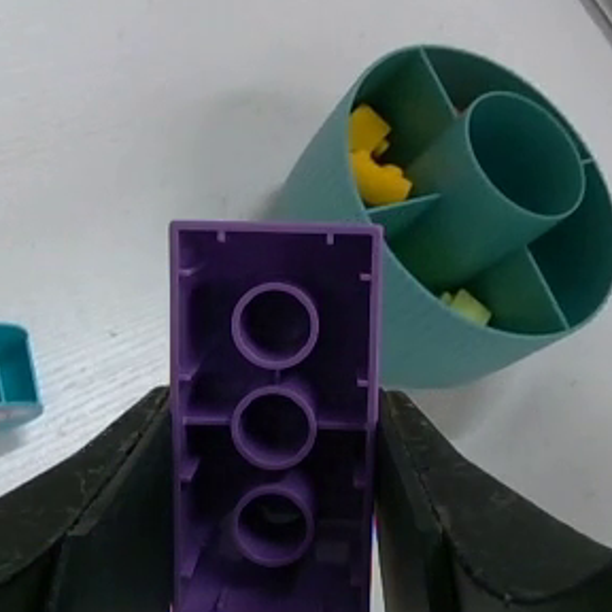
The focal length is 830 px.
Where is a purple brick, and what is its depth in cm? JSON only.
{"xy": [275, 313], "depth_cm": 13.0}
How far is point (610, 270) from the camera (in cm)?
38.5
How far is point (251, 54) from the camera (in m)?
0.464
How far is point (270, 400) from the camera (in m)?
0.132
